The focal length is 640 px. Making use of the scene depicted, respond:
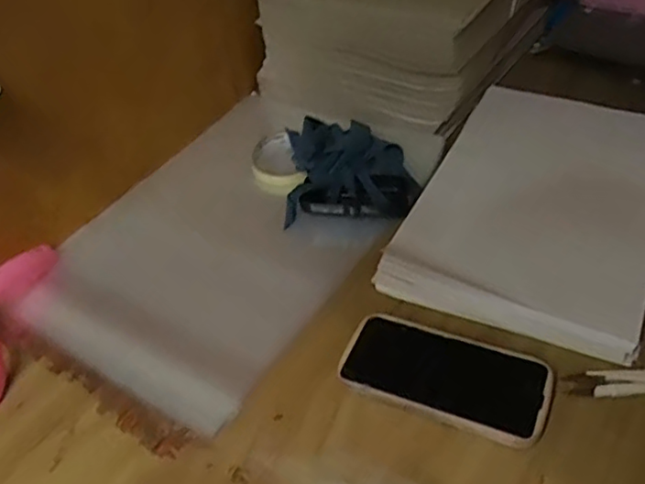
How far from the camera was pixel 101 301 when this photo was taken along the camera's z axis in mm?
603

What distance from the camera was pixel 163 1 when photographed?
0.713 meters

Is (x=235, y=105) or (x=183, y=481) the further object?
(x=235, y=105)

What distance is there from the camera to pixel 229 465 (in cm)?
47.3

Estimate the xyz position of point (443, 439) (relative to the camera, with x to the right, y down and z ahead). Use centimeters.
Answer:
(8.8, 14.4, 46.4)

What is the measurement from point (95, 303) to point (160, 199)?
0.500 feet

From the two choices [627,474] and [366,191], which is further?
[366,191]

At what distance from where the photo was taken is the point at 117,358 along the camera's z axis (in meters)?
0.555

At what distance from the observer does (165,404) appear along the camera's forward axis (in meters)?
0.516

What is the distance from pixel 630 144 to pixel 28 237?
0.647m

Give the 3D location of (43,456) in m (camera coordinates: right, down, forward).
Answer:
(-0.215, 0.165, 0.491)

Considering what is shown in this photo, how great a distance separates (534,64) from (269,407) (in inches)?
25.79

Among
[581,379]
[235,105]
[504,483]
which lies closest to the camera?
[504,483]

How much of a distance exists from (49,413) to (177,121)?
387 millimetres

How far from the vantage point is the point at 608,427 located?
0.470 meters

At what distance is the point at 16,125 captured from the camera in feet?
1.913

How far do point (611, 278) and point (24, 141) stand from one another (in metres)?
0.553

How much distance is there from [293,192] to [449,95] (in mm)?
202

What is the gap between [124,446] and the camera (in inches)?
19.37

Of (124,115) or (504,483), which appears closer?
(504,483)

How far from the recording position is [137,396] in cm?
52.3

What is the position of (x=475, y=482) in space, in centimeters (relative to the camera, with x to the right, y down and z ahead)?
(10.6, 16.8, 44.4)

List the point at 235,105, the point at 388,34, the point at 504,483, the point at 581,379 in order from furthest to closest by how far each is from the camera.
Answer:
the point at 235,105 → the point at 388,34 → the point at 581,379 → the point at 504,483
